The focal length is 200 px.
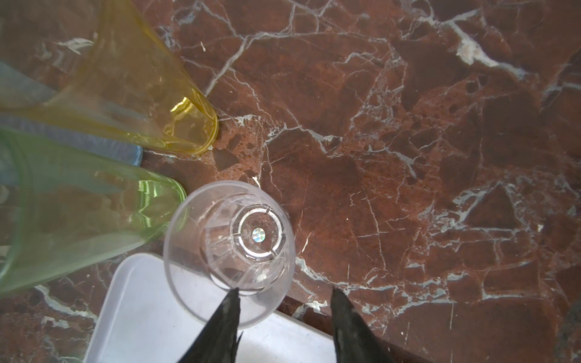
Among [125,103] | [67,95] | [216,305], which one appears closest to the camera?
[67,95]

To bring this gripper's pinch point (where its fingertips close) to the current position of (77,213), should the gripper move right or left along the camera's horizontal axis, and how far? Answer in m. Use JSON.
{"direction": "left", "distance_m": 0.110}

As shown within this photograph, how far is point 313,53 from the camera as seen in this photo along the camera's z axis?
0.221 m

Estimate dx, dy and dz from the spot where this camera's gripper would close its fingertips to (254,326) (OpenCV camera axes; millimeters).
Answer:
(-29, 83, 108)

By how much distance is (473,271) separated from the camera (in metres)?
0.187

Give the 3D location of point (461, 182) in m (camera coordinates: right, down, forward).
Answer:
(0.169, -0.001, 0.194)

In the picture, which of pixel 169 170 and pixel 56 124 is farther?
pixel 169 170

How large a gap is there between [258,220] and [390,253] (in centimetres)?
13.4

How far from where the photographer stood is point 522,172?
0.188 m

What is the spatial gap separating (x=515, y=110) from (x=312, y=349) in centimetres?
28.6

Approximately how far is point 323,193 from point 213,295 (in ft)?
0.419

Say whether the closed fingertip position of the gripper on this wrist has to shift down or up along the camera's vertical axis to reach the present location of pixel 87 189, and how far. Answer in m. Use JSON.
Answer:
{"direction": "up", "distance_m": 0.047}

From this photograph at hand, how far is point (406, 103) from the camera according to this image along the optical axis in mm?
205

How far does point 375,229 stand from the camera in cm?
20.0

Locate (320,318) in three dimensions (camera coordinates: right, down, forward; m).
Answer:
(0.036, 0.124, 0.199)

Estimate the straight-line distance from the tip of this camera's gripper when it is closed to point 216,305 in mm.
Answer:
66

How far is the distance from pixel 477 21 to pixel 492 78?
57 millimetres

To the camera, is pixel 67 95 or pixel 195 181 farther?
pixel 195 181

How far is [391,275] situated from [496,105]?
18.2 cm

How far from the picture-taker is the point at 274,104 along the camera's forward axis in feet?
0.730

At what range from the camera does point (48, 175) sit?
9.7 centimetres

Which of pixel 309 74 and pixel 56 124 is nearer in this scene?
pixel 56 124

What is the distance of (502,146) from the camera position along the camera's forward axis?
0.628ft

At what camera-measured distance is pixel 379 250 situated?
0.198m

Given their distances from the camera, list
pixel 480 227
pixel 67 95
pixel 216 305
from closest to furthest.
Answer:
pixel 67 95 < pixel 216 305 < pixel 480 227

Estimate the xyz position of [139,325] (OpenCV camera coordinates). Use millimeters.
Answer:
(-154, 143, 219)

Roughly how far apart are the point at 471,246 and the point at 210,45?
33.3cm
